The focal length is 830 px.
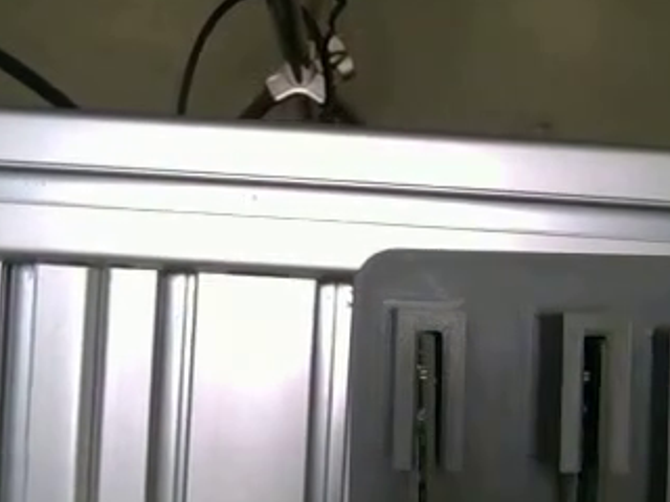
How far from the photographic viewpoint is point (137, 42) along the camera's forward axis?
1079 mm

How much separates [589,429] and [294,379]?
0.239ft

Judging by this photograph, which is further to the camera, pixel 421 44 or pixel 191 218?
pixel 421 44

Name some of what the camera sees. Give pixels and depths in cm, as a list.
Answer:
- grey tray (537,300): 19.8 cm
- ram (426,446): 18.3 cm
- slatted desk (11,490): 20.4 cm

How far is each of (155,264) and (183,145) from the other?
0.101 feet

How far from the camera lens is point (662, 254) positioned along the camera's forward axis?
20.8cm

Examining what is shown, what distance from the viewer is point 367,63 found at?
1.080 m

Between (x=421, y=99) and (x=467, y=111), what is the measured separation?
6.1cm

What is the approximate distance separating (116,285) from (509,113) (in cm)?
92.9

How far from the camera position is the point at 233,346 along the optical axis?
20.8 centimetres

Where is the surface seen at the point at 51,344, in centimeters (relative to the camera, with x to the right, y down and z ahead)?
(-7.1, 2.4, 20.8)

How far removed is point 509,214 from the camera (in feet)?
0.694

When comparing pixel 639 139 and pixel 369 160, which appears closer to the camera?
pixel 369 160

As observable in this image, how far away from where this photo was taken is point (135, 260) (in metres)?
0.210

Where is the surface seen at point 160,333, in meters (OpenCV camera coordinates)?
(-0.044, 0.021, 0.209)

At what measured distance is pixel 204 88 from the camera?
106.7 centimetres

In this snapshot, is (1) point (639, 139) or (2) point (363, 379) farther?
(1) point (639, 139)

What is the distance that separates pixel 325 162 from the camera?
8.35 inches
